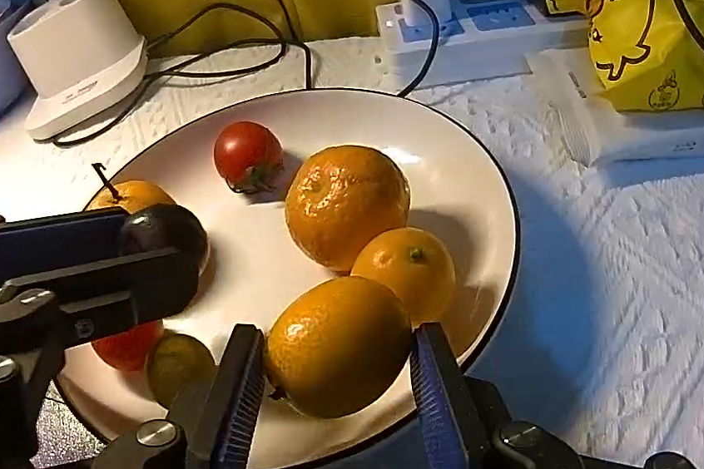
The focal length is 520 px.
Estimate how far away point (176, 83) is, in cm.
34.5
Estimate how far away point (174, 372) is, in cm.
14.6
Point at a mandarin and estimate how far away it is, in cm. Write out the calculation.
Pixel: (344, 205)
Opposite edges: (295, 242), (394, 161)
Apparent size = √((394 − 295)² + (242 − 161)²) = 128 px
Real size ≈ 4.4 cm
Distance = focal length × real size / apparent size = 520 × 4.4 / 128 = 17.9 cm
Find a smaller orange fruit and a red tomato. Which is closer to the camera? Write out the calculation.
Smaller orange fruit: pixel (403, 269), depth ≈ 14.1 cm
Red tomato: pixel (248, 150), depth ≈ 21.6 cm
Depths: 14.1 < 21.6
Closer to the camera: smaller orange fruit
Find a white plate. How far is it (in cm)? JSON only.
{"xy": [478, 176], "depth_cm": 18.4}
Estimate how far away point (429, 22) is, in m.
0.273
